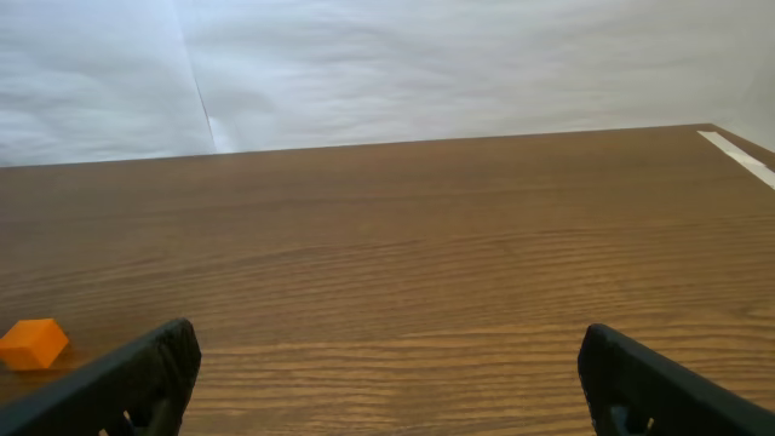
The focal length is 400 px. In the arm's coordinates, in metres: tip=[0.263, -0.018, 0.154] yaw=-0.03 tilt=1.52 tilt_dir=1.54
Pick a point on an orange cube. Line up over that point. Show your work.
Orange cube: at (33, 343)
Going straight down, the gripper lands: below the picture
Gap right in the picture ≈ -0.269 m
Gap up in the picture ≈ 0.128 m
Picture right, in the arm's axes = (cos(yaw), sin(yaw)) = (cos(-0.03), sin(-0.03)) = (1.000, -0.030)
Picture up, in the arm's axes = (-sin(yaw), cos(yaw)) = (0.030, 1.000)
Move = gap right × picture right + gap up × picture up = -0.269 × (1.000, -0.030) + 0.128 × (0.030, 1.000) = (-0.265, 0.136) m
New position = tip + move = (0.263, -0.018) + (-0.265, 0.136) = (-0.002, 0.118) m
Distance to move = √((-0.265)² + 0.136²) = 0.298 m
Already lined up (within 0.02 m)? 0.298 ≥ 0.02, so no
